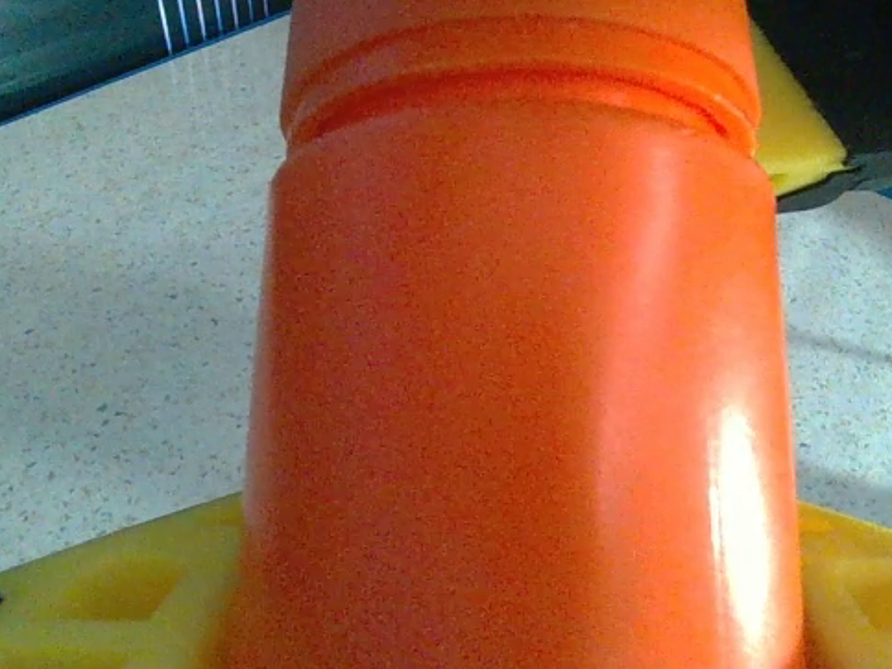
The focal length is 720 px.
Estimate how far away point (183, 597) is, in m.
0.060
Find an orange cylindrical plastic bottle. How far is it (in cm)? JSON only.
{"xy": [523, 494], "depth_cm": 5.1}
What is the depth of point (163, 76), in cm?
57.4
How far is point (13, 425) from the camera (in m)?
0.335
